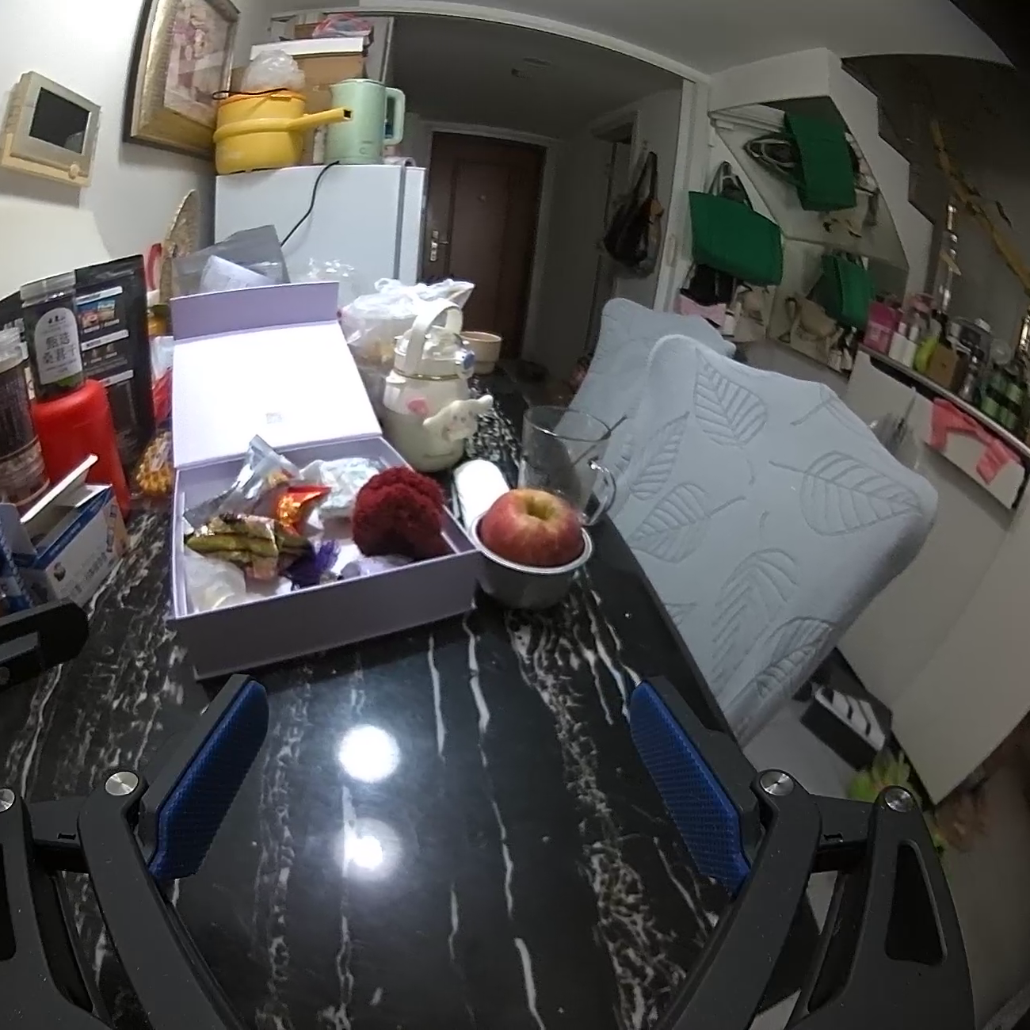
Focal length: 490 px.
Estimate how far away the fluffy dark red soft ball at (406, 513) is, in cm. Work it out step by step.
Actual size ≈ 6.9 cm
Opposite edges: (351, 520), (443, 509)
Apparent size = √((443 - 351)² + (520 - 509)²) = 93 px
Depth = focal length · actual size / apparent size = 490 · 6.9 / 93 = 36.4 cm
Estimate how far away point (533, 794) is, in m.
0.26
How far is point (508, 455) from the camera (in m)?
0.62
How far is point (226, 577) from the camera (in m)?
0.32
